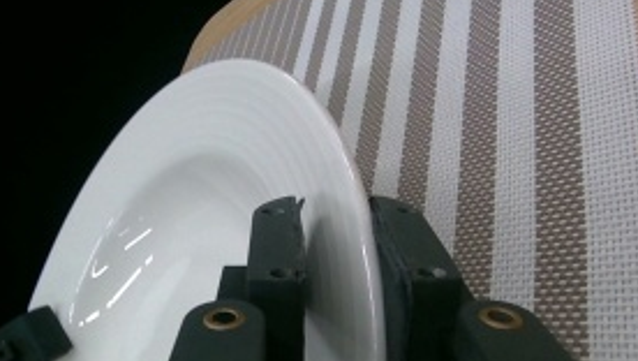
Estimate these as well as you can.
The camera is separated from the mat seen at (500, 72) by 16.0 cm.
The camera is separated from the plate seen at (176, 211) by 19.4 cm.
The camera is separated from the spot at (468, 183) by 14.7 cm.
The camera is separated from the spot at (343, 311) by 8.6 cm.
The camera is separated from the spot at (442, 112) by 16.9 cm.
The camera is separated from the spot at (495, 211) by 13.6 cm.
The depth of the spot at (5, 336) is 19.8 cm.
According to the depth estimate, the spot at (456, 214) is 14.5 cm from the camera.
